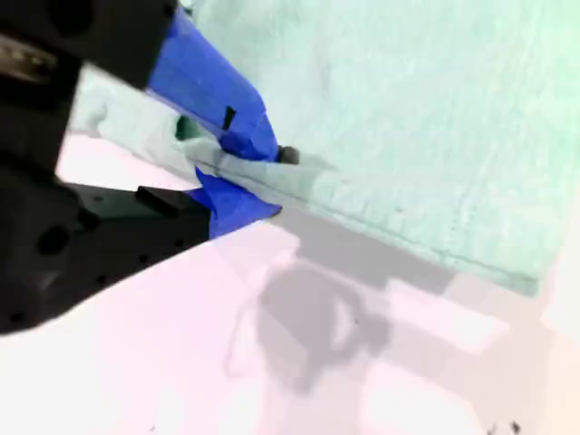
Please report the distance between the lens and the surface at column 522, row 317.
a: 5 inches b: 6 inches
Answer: a
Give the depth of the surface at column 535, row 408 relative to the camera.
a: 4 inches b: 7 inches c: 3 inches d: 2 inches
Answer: a
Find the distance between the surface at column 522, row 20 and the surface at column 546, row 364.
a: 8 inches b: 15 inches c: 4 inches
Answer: c
